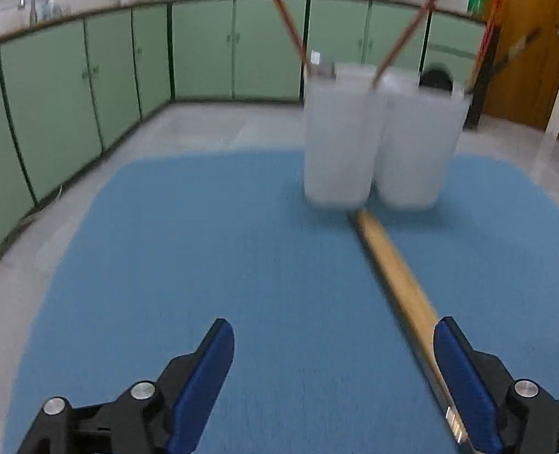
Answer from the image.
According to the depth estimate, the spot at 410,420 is 15.7cm from the camera.
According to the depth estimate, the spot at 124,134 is 180.8cm from the camera.
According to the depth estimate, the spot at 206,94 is 216.2cm from the camera.
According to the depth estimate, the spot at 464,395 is 7.6cm from the camera.
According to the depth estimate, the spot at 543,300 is 21.6cm from the camera.
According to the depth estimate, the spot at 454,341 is 9.1cm from the camera.
